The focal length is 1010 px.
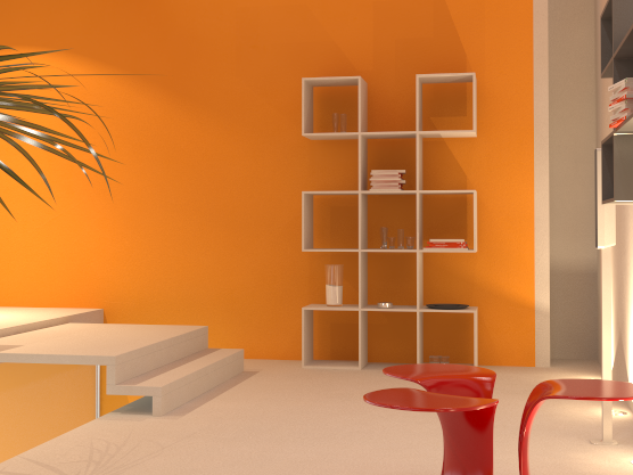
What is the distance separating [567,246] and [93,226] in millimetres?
3557

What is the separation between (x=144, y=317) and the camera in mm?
7594

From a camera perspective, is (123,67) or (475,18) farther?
(123,67)

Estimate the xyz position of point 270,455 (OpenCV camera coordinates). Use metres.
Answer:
(-0.20, 0.92, 4.29)

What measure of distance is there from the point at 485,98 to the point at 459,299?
143 centimetres

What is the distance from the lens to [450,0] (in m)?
7.16

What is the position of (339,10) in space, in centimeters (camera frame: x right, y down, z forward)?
(17, -165, 730)

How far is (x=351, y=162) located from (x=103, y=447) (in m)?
3.43

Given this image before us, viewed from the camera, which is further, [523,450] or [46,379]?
[46,379]

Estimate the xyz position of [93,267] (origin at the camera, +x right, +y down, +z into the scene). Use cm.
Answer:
(-170, 22, 766)

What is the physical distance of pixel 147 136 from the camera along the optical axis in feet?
24.9

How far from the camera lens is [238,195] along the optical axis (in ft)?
24.4

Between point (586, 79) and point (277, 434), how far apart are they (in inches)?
161

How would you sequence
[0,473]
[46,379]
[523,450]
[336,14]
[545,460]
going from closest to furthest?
[523,450], [0,473], [545,460], [46,379], [336,14]

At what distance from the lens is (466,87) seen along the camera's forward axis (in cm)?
714

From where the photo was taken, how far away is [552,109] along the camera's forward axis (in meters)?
7.52

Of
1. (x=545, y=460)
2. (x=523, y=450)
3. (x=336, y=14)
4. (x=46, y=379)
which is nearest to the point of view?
(x=523, y=450)

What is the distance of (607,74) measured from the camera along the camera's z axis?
4130mm

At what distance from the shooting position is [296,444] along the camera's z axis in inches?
177

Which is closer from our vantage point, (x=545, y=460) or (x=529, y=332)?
(x=545, y=460)

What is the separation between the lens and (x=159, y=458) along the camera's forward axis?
4.22 metres

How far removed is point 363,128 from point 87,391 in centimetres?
281

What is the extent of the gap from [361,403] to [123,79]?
3.40 meters
